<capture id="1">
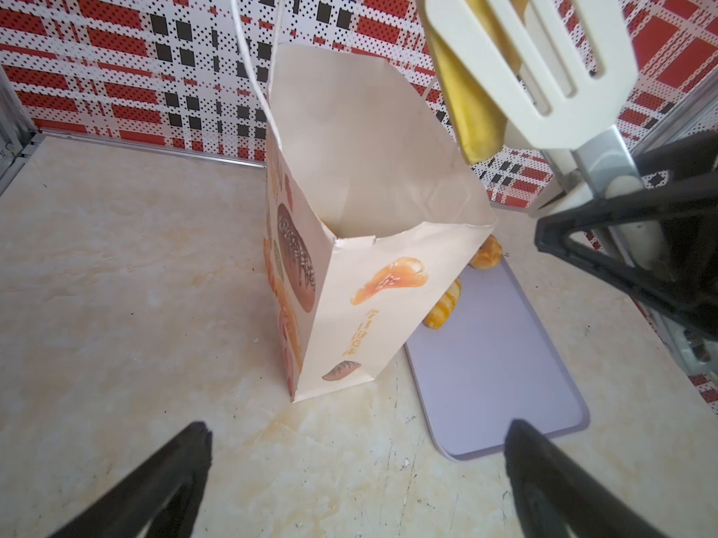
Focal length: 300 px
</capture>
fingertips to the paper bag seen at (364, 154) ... 0.012m to the right / 0.038m up / 0.313m forward.
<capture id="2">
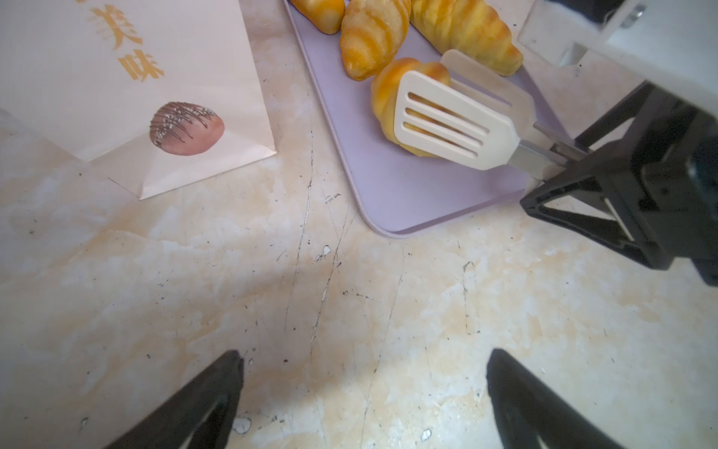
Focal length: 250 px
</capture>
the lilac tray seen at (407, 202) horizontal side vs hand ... Right.
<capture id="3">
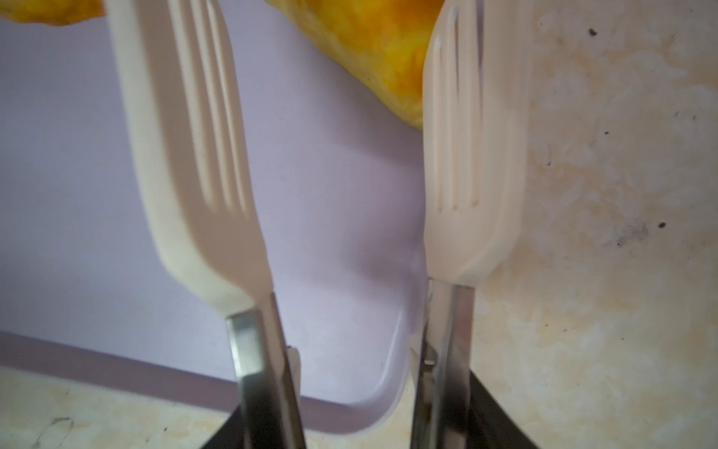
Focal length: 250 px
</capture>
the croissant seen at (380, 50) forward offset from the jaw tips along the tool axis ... 0.050m.
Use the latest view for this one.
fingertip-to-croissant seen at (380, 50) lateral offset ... 0.008m to the right.
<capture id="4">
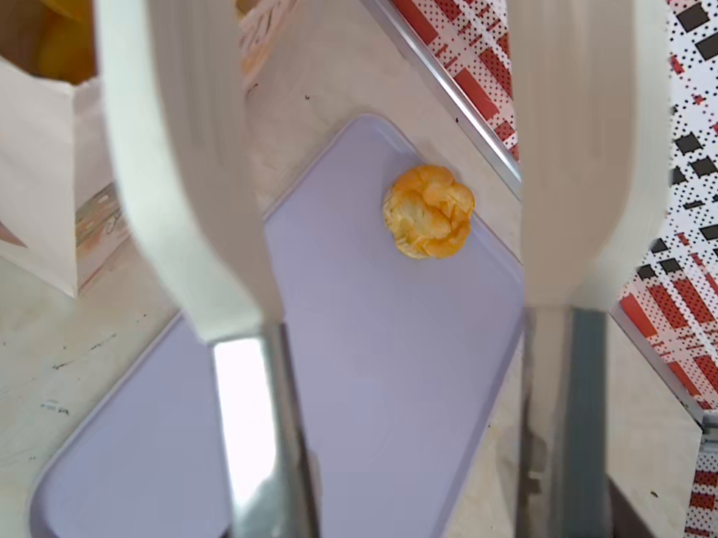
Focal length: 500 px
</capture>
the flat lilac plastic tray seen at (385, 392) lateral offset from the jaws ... 0.032m to the left.
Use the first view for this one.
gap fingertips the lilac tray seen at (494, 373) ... 0.417m.
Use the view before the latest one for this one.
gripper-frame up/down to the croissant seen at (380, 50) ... 0.098m up.
